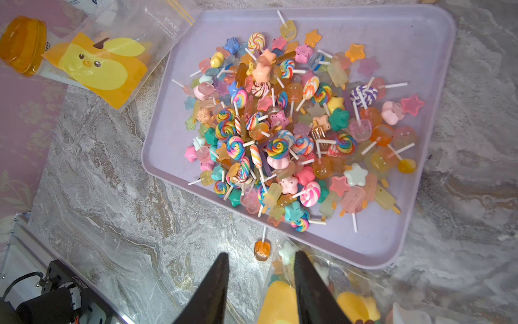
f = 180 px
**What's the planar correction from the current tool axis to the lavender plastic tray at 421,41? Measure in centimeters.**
Right: 17.7 cm, up: 10.6 cm.

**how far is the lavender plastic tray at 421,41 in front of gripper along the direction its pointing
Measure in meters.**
0.172 m.

